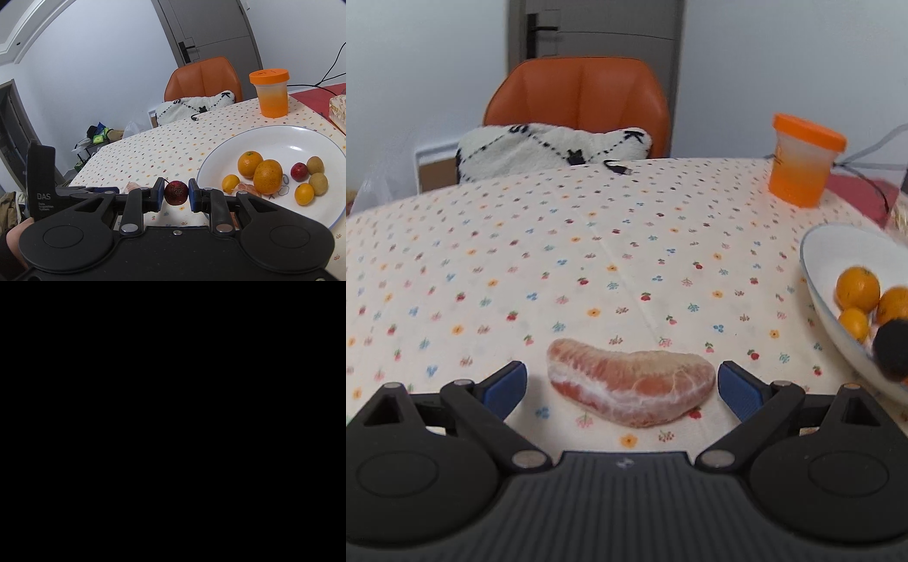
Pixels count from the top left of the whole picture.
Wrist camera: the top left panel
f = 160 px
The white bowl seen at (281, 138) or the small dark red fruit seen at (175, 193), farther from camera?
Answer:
white bowl
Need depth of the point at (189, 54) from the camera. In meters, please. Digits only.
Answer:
1.466
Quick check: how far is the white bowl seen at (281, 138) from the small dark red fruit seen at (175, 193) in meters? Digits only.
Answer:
0.204
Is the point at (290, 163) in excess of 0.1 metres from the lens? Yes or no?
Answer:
yes
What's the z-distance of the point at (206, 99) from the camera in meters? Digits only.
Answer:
0.841
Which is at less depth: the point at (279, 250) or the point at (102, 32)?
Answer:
point at (279, 250)
